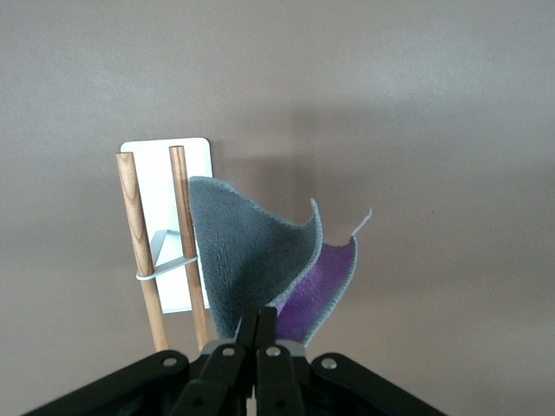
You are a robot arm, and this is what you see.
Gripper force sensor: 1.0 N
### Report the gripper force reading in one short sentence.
The gripper force reading is 1.0 N.

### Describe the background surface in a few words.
A plain, smooth greyish-beige surface

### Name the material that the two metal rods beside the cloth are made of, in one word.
Wood

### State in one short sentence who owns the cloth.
I can't tell who owns the cloth from the photo.

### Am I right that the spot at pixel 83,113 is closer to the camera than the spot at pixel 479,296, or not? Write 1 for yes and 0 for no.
1

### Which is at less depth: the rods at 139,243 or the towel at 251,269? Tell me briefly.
The towel, it seems.

